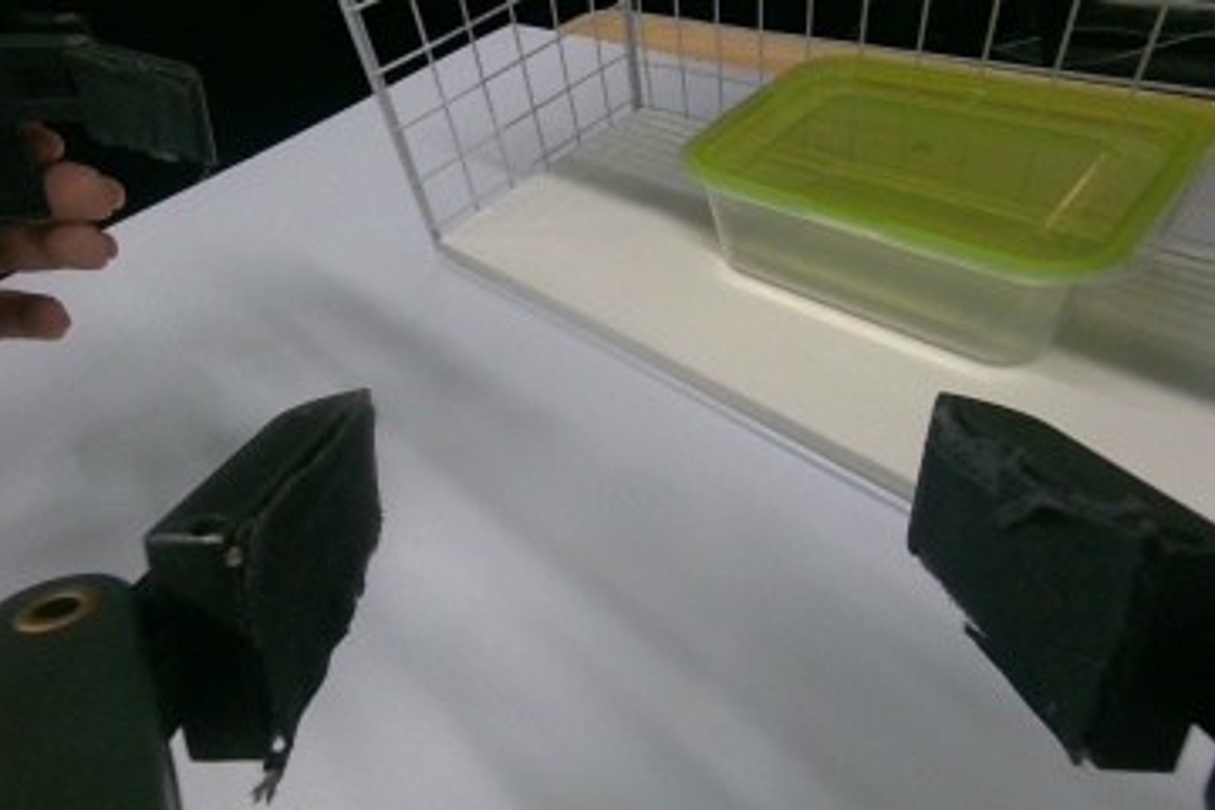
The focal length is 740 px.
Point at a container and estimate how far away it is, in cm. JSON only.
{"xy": [933, 194], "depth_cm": 31.2}
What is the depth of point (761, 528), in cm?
23.4
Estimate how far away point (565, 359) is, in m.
0.307
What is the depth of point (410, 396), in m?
0.309
